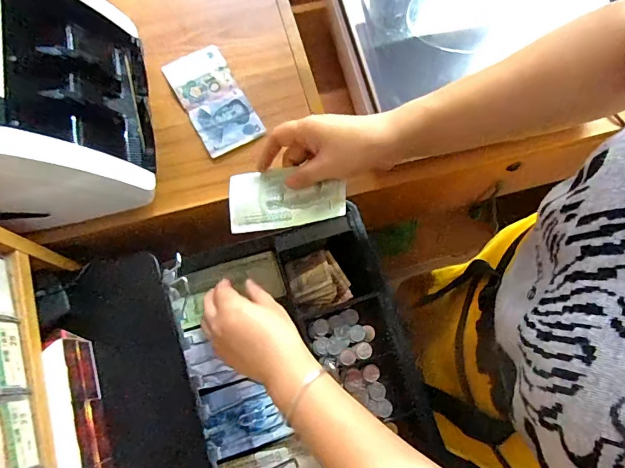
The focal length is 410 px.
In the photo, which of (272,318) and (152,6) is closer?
(272,318)

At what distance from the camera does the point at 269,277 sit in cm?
49.6

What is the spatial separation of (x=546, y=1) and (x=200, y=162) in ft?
1.698

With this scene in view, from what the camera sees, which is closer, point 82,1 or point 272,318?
point 272,318

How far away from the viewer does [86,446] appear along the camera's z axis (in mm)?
354

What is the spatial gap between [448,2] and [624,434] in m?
0.532

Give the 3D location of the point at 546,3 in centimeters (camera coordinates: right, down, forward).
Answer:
(32.4, -31.6, 58.1)

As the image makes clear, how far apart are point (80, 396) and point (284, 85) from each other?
15.47 inches

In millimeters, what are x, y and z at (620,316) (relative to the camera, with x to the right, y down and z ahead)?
(168, 45, 212)

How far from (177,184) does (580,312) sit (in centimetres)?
40.1

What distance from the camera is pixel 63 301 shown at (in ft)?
1.378

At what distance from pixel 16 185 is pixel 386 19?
0.439 meters

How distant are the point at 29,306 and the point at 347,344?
30.5 cm

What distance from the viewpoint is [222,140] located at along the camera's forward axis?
1.591 feet

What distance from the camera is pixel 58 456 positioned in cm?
33.2

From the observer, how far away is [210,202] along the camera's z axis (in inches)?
18.25

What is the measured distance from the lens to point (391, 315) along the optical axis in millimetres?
467

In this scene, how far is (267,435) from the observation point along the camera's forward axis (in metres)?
0.444

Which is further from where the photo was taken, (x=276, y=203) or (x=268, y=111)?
(x=268, y=111)

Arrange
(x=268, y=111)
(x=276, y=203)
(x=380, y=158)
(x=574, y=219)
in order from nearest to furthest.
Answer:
(x=574, y=219)
(x=380, y=158)
(x=276, y=203)
(x=268, y=111)

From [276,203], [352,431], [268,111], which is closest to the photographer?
[352,431]

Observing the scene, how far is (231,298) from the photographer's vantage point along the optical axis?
1.299ft

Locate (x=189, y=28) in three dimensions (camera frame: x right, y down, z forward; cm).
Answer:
(-15.0, -25.0, 54.1)
